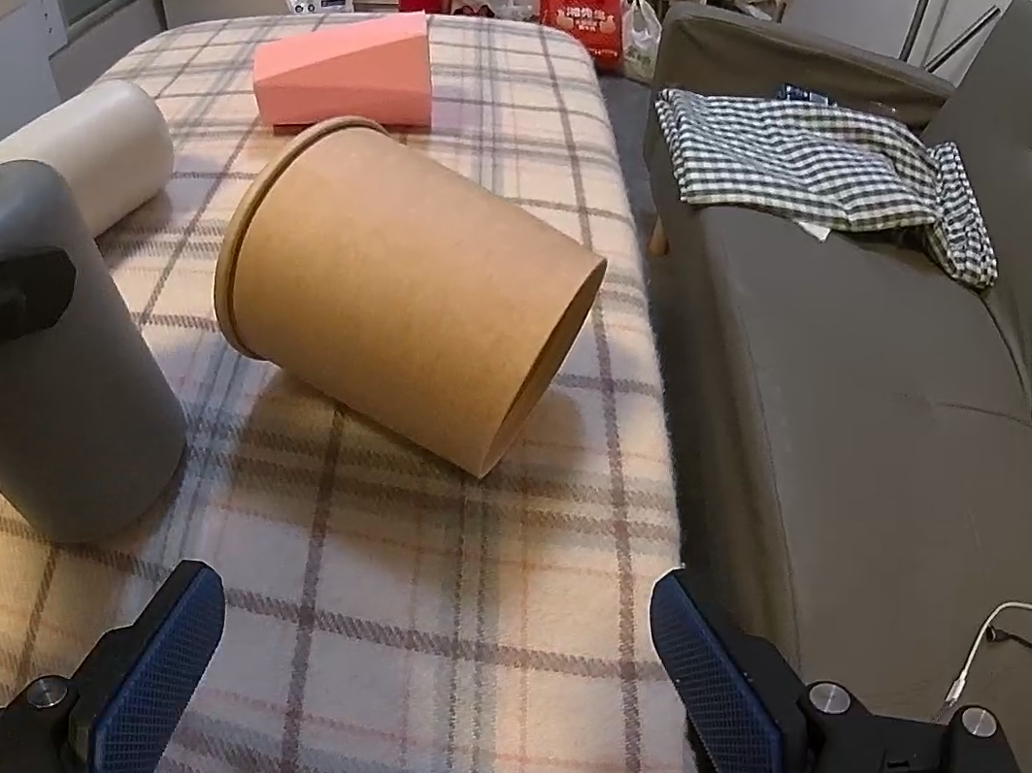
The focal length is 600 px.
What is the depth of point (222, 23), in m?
0.44
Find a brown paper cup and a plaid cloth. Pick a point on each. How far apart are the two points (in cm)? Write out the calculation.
Brown paper cup: pixel (382, 278), depth ≈ 14.5 cm
Plaid cloth: pixel (426, 768), depth ≈ 14.0 cm
Difference in the image plane ≈ 12.9 cm
Depth difference = 14.5 − 14.0 = 0.5 cm
Straight-line distance = √(difference in the image plane² + depth difference²) = √(12.9² + 0.5²) = 12.9 cm
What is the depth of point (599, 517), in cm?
18.4
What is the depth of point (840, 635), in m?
0.36
